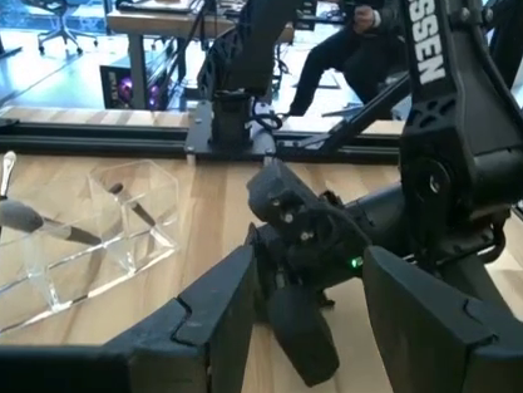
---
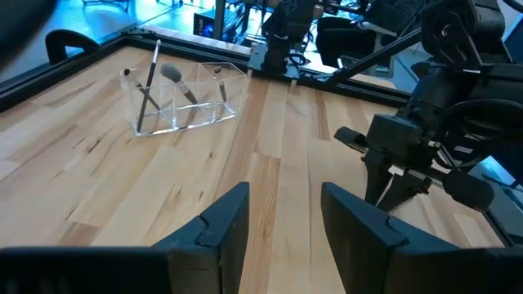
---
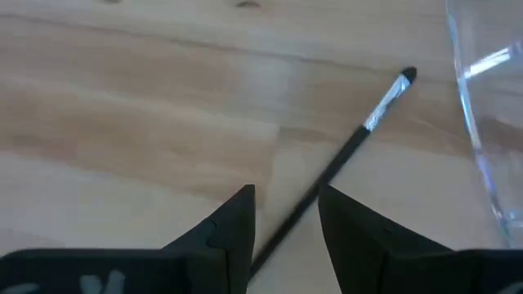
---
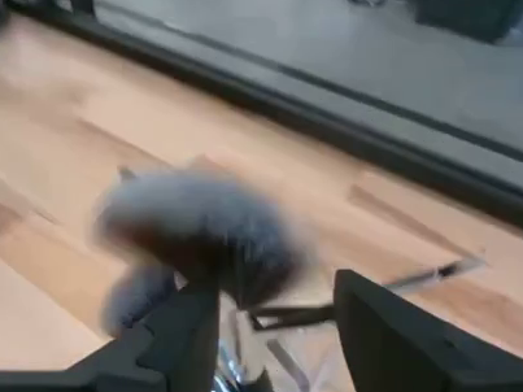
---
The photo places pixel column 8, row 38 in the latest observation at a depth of 17.7 inches.
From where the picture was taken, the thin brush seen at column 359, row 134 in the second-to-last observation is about 5.0 inches away.
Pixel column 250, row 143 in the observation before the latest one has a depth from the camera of 5.3 inches.
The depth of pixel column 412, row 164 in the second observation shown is 11.3 inches.
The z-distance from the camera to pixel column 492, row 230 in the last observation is 11.8 inches.
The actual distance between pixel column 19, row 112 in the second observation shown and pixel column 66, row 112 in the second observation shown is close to 2.2 inches.
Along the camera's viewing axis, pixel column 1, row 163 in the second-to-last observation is 5.9 inches out.
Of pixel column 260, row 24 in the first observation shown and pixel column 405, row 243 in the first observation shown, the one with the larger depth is pixel column 260, row 24 in the first observation shown.
